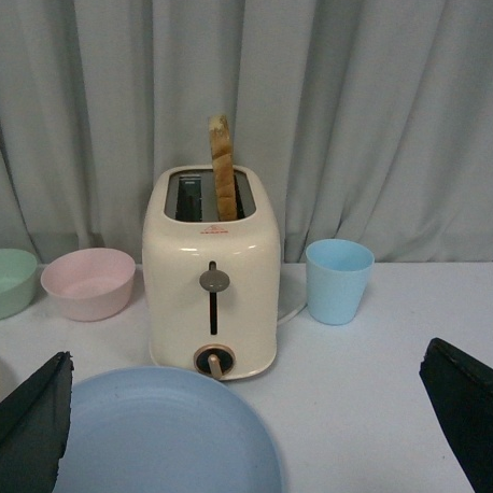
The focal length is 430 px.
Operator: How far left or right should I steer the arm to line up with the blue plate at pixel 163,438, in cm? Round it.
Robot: 4 centimetres left
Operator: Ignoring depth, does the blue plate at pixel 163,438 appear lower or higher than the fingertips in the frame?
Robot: lower
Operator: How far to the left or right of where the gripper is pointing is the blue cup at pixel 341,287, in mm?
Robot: 153 millimetres right
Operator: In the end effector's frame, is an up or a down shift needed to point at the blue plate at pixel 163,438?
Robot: down
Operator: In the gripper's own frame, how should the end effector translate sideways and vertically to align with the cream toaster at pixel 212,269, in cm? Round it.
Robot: 1 centimetre right; 12 centimetres down
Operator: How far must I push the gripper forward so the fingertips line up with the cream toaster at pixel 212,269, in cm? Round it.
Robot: approx. 23 centimetres
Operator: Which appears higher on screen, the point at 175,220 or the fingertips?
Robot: the point at 175,220
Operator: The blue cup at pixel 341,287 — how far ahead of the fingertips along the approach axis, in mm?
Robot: approx. 320 millimetres
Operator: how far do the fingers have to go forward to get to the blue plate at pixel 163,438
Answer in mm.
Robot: approx. 168 millimetres
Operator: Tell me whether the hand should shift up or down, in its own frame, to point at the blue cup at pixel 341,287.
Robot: down
